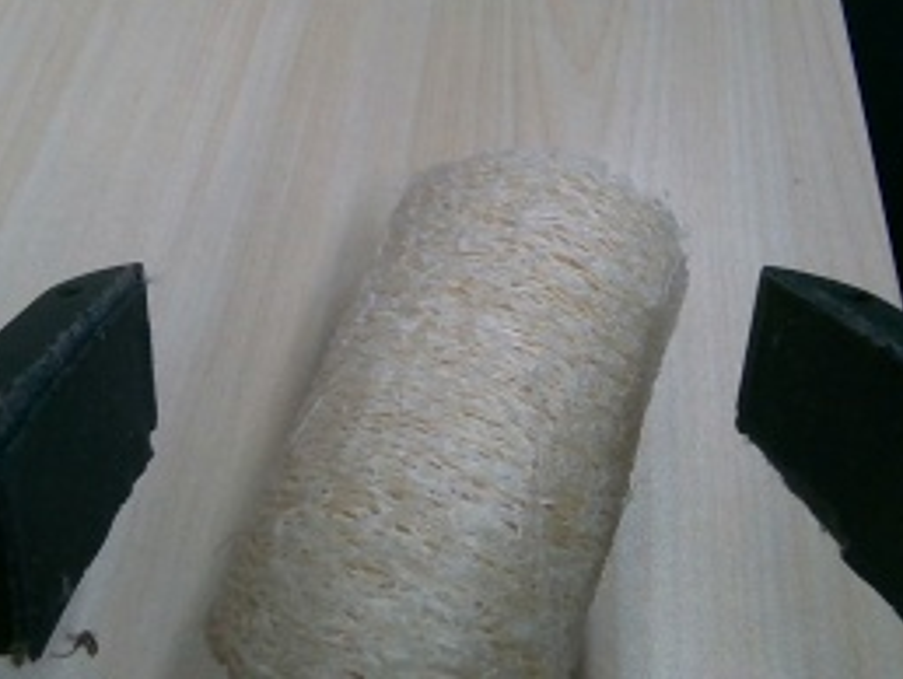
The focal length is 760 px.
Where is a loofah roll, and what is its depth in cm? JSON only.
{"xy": [421, 554], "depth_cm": 8.7}
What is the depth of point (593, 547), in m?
0.098
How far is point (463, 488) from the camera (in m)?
0.091
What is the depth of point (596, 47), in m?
0.187
